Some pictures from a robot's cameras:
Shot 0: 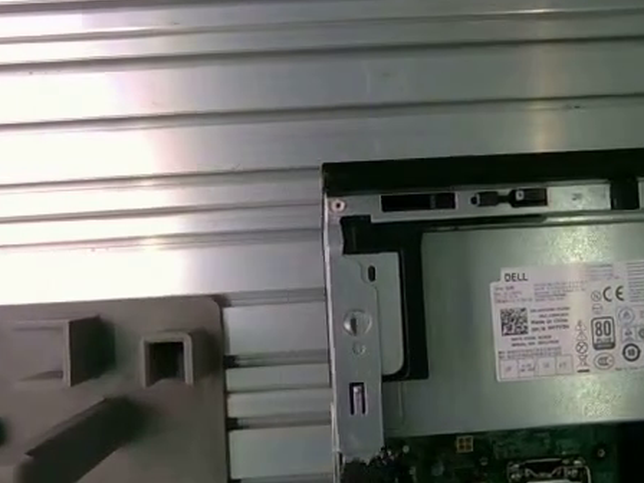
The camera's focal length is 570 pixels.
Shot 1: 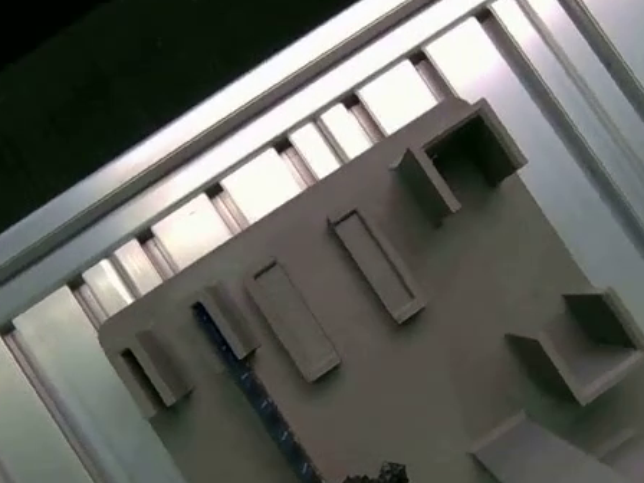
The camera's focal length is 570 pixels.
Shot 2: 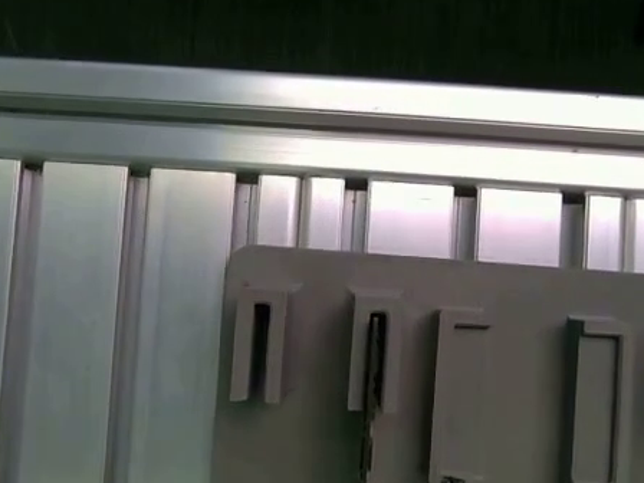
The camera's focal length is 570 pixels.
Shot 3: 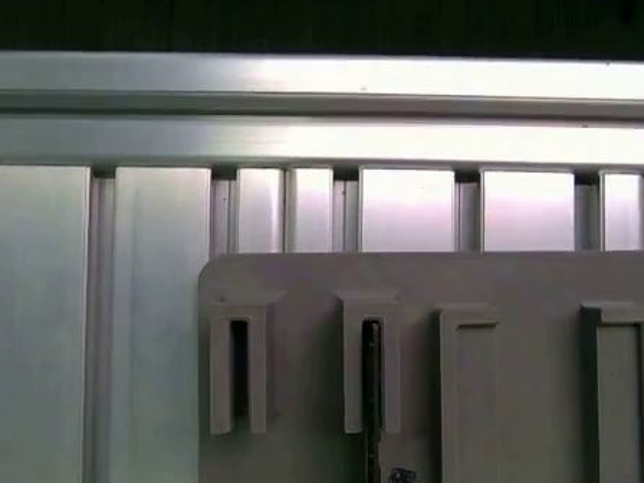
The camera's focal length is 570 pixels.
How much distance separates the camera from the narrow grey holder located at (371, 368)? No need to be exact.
Somewhere near 15 centimeters.
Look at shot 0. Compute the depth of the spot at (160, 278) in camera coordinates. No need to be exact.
It's roughly 37 centimeters from the lens.
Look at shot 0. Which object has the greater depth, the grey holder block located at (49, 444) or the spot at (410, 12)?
My answer is the spot at (410, 12).
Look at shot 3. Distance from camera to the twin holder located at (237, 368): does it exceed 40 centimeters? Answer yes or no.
No
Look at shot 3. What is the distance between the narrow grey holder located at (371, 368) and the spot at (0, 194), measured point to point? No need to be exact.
Best guess: 13 centimeters.
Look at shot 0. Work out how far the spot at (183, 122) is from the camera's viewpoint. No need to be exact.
Depth: 38 centimeters.
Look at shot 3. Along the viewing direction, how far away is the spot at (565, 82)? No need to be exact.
Somewhere near 19 centimeters.
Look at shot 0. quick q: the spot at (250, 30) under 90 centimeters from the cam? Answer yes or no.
Yes
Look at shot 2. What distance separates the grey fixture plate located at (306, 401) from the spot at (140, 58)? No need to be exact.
About 98 centimeters.
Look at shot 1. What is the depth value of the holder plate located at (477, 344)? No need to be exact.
That's 26 centimeters.
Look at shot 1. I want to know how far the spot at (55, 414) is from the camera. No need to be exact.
Looks like 27 centimeters.
